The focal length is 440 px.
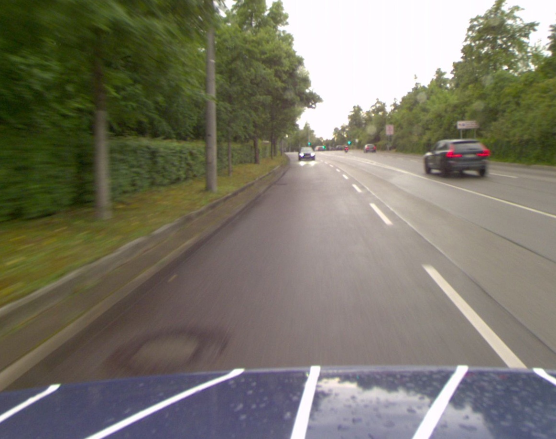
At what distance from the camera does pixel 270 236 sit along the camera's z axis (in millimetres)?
8364

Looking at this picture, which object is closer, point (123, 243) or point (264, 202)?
point (123, 243)

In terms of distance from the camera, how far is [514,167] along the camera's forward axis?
23.1 meters

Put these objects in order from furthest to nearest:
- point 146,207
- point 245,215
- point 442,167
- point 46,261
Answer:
point 442,167
point 245,215
point 146,207
point 46,261

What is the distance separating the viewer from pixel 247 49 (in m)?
16.5

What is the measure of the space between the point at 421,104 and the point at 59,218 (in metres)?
52.8

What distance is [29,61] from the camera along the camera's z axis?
7.53 metres

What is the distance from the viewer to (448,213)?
9928 mm

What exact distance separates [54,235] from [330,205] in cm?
733

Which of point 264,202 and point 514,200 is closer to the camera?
point 514,200

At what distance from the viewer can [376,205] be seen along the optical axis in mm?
11891

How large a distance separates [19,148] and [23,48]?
1446mm

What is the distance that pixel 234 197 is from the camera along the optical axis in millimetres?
12472

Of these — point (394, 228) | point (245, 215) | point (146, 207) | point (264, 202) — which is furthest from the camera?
point (264, 202)

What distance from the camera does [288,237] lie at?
325 inches

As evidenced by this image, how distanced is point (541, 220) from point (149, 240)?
7493 millimetres

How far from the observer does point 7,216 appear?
6.16m

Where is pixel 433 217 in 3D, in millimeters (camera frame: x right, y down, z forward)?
(3505, -53, 9547)

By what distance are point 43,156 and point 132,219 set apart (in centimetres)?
196

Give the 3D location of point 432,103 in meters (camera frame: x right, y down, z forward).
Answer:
(19.41, -14.28, 51.09)

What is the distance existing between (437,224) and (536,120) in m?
19.4

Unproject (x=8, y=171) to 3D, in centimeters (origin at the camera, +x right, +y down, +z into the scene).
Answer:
(-345, -67, 597)
